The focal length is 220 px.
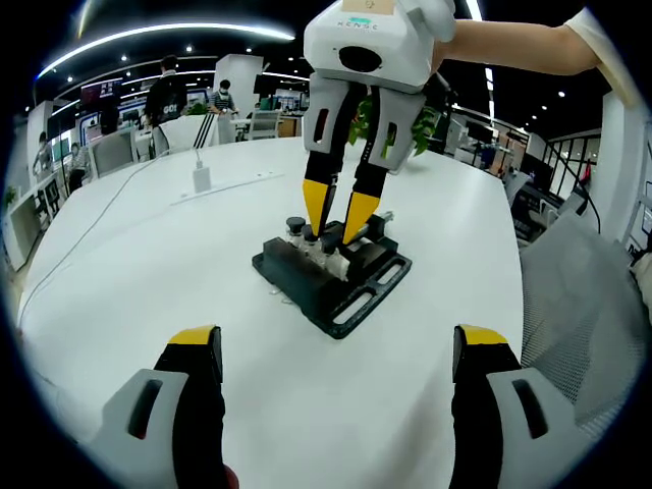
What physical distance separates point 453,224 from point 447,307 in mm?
253

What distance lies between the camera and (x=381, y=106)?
12.5 cm

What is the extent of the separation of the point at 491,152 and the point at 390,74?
231.21 inches

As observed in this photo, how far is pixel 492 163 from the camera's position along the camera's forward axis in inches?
161.51

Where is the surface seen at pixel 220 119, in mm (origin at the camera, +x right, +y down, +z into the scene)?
(-611, -639, 927)

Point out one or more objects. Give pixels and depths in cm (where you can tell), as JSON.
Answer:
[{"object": "glass vials", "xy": [310, 246]}, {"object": "black stopper", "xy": [295, 222], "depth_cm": 20.0}]

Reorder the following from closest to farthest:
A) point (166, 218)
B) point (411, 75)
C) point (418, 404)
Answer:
1. point (411, 75)
2. point (418, 404)
3. point (166, 218)

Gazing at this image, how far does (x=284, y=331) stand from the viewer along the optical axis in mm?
169

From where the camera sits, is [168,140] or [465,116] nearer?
[168,140]

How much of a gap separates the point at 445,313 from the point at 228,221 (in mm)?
323

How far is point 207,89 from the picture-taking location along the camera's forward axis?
3.83 m

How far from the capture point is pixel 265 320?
17.6 cm

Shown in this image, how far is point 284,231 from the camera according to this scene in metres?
0.30

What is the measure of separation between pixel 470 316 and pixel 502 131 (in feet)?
23.28

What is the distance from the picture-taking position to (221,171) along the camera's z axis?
523 mm

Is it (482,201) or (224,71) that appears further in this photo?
(224,71)

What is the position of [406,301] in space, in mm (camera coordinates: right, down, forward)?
(79, 68, 216)

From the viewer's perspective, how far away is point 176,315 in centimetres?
15.7
